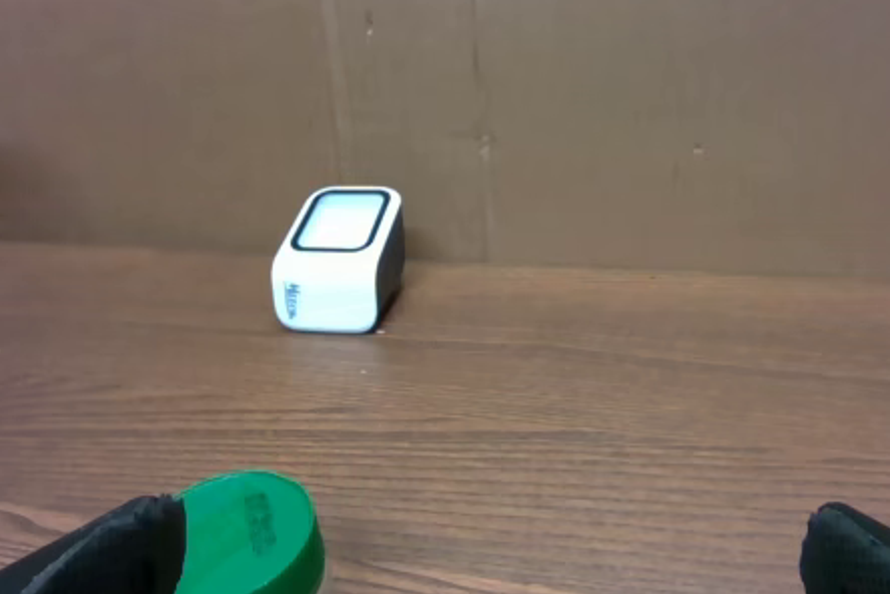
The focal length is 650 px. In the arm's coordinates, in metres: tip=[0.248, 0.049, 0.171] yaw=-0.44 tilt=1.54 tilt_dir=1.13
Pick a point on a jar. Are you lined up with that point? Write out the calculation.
Jar: at (251, 558)
Spot straight below the gripper: below the image
Offset right in the image ≈ -0.090 m
Offset up in the image ≈ 0.089 m
Image right, in the arm's axes = (cos(yaw), sin(yaw)) = (cos(-0.44), sin(-0.44)) = (0.905, -0.426)
Image up, in the arm's axes = (-sin(yaw), cos(yaw)) = (0.426, 0.905)
Move = offset right · image right + offset up · image up = -0.090 · (0.905, -0.426) + 0.089 · (0.426, 0.905) = (-0.044, 0.119) m
Goal = tip + move = (0.248, 0.049) + (-0.044, 0.119) = (0.204, 0.168) m
Distance to move = √((-0.044)² + 0.119²) = 0.127 m
Lined up (within 0.02 m)? 0.127 ≥ 0.02, so no
